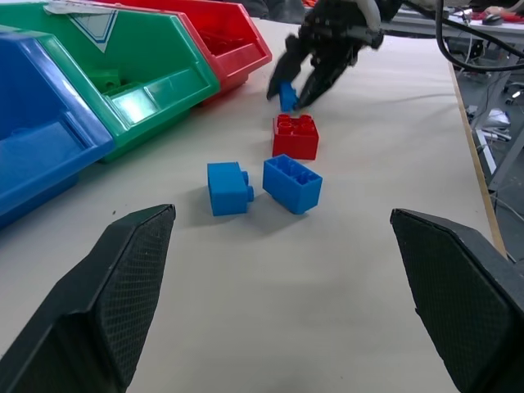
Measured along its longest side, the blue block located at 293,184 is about 4 centimetres.
